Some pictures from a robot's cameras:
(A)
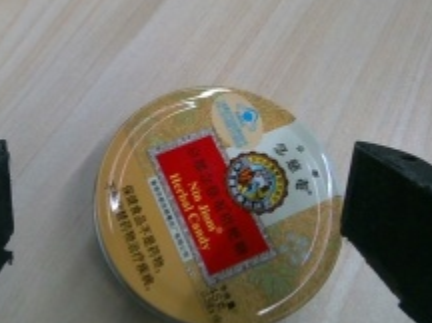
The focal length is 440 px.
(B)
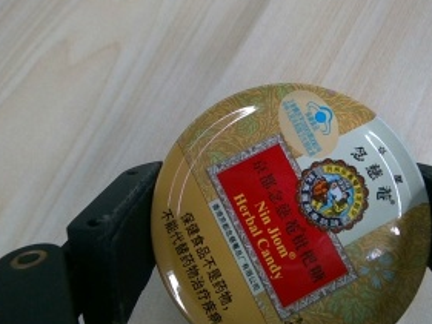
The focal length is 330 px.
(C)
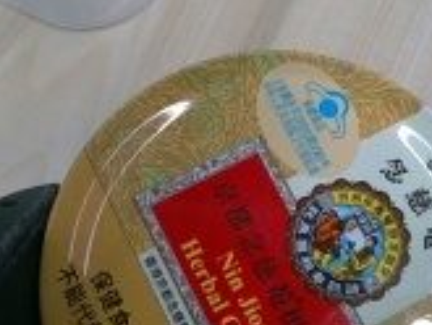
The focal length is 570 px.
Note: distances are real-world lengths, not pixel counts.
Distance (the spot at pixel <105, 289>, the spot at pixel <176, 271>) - 0.4 inches
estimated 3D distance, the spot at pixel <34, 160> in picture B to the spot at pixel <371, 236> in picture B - 5.3 inches
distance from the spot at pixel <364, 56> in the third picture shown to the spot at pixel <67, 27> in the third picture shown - 4.0 inches
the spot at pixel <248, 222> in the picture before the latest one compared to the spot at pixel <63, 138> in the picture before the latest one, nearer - The spot at pixel <248, 222> in the picture before the latest one
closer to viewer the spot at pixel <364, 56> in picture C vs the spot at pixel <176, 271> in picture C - The spot at pixel <176, 271> in picture C
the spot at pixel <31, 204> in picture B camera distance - 5.6 inches
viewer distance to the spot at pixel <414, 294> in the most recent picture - 2.9 inches
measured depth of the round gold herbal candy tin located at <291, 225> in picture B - 2.9 inches
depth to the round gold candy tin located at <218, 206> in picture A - 4.9 inches
